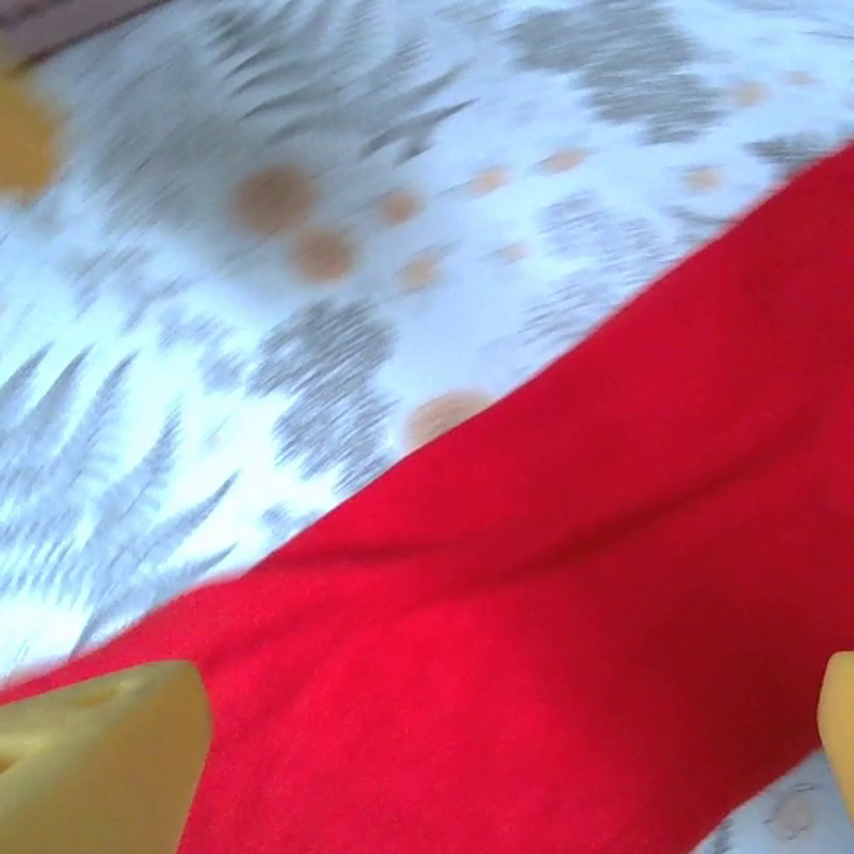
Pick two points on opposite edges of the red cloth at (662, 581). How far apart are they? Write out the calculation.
Physical span ≈ 15.1 cm
Endpoints: (534, 380), (784, 771)
Span in the image = √((784 - 534)² + (771 - 380)²) = 464 px
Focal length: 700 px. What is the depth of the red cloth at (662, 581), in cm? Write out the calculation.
Depth = focal length · physical span / span in the image = 700 · 15.1 / 464 = 22.8 cm
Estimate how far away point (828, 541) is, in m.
0.23
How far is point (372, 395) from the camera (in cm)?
26.9
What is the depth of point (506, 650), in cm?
22.0
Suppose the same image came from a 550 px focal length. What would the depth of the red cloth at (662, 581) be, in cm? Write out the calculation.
Depth = focal length · physical span / span in the image = 550 · 15.1 / 464 = 17.9 cm
